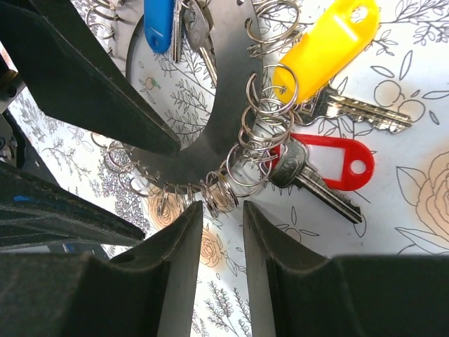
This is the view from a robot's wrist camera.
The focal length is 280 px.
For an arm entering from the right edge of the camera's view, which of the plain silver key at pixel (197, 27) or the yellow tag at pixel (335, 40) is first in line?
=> the yellow tag
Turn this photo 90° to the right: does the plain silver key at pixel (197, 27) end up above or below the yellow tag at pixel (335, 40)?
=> above
